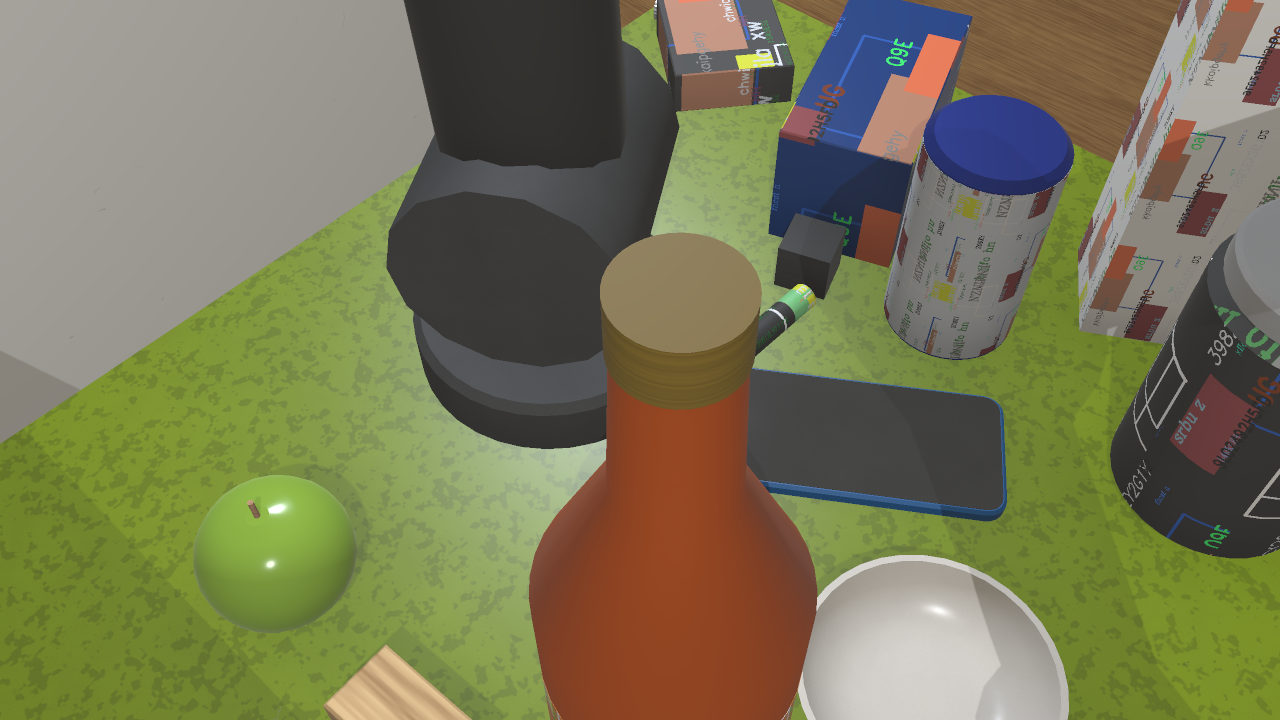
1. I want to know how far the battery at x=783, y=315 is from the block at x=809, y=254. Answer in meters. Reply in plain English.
Around 0.035 m, point to point.
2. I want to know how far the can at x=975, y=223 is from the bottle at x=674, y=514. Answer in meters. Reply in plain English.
Around 0.313 m, point to point.
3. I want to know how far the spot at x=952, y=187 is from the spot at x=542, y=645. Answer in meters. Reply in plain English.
Around 0.304 m, point to point.
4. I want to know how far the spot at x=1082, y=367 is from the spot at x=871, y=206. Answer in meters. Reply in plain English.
Around 0.135 m, point to point.
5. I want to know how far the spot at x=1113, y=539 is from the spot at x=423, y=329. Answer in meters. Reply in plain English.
Around 0.336 m, point to point.
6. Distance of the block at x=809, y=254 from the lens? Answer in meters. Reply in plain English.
0.593 m or so.
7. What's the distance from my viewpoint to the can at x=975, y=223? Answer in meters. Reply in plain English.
That's 0.507 m.
